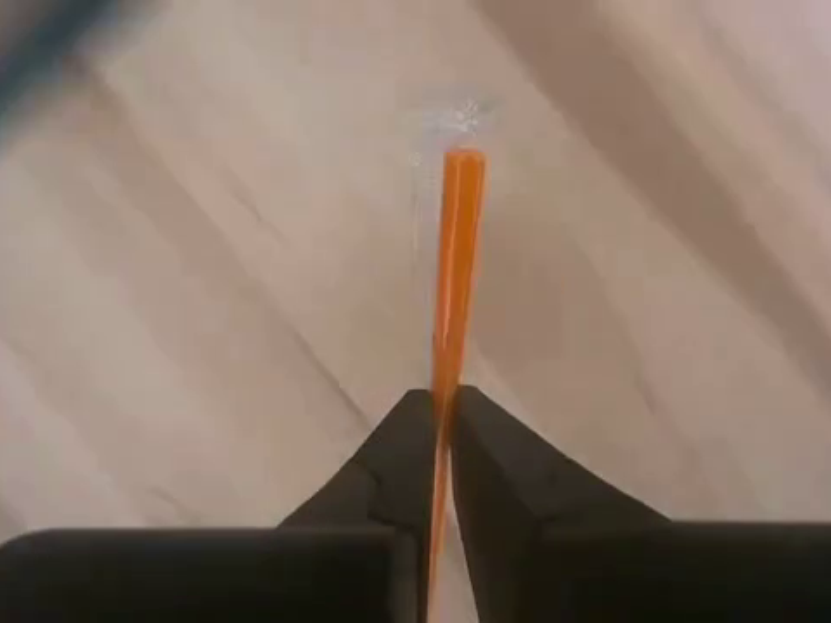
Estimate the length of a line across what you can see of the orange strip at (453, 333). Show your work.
True span ~ 14.0 cm
Edge pixels: (439, 560), (465, 149)
Span in pixels = sqrt((465 - 439)**2 + (560 - 149)**2) = 412 px
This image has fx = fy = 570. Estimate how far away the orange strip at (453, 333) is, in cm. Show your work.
Distance from the camera = focal length * true span / span in pixels = 570 * 14.0 / 412 = 19.4 cm
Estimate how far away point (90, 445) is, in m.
0.201
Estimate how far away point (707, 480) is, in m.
0.186
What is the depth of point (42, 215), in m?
0.189
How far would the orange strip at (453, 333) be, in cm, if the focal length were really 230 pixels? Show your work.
Distance from the camera = focal length * true span / span in pixels = 230 * 14.0 / 412 = 7.8 cm
